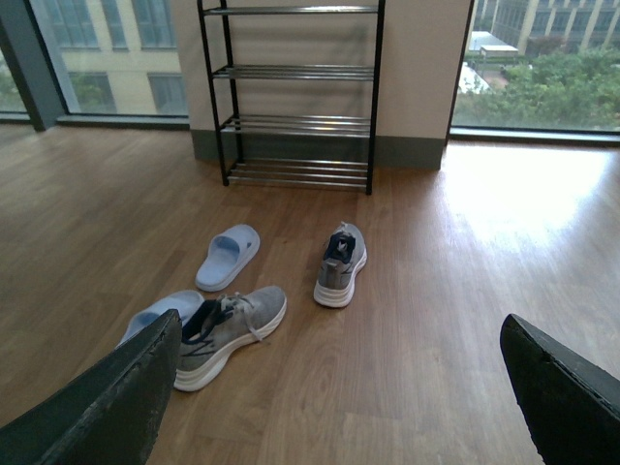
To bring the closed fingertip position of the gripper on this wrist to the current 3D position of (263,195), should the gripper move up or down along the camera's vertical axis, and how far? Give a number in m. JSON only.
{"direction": "up", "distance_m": 0.164}

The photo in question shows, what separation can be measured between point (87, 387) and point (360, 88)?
1371mm

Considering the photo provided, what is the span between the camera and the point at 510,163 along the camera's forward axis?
152.3 cm

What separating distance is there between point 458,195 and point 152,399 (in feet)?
4.385

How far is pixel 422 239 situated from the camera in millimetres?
1062

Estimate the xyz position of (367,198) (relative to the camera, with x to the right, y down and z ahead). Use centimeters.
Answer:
(19.0, -12.9, 128.1)

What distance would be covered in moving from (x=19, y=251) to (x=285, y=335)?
2.603 ft

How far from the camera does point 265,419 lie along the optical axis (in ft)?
2.068

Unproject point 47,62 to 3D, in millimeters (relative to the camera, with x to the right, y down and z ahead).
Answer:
(-1326, -884, 1932)

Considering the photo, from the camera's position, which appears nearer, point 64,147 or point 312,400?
point 312,400

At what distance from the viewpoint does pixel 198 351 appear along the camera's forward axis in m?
0.649

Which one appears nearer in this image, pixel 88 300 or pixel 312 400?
pixel 312 400

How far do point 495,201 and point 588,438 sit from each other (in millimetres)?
1310

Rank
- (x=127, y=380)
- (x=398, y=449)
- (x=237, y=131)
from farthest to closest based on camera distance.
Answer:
(x=237, y=131) → (x=398, y=449) → (x=127, y=380)

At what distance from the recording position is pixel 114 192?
52.35 inches

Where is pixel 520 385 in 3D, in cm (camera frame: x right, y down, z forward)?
(5.0, 3.5, 9.0)

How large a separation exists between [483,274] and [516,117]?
3.958 ft

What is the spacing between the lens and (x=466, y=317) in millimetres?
812

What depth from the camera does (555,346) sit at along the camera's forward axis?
85 mm

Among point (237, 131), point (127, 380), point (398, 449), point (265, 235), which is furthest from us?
point (237, 131)

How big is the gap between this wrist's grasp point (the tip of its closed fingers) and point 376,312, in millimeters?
749

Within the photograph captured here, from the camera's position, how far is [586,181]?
4.527 ft

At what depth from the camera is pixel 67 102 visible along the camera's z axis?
2.052m

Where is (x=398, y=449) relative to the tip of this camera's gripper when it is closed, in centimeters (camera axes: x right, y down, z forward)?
(12.7, 30.3, 48.6)

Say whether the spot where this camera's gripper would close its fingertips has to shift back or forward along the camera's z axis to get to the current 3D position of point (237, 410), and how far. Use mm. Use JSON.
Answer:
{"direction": "forward", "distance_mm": 545}

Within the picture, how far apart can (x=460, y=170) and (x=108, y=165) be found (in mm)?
1386

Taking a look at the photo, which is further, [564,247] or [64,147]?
[64,147]
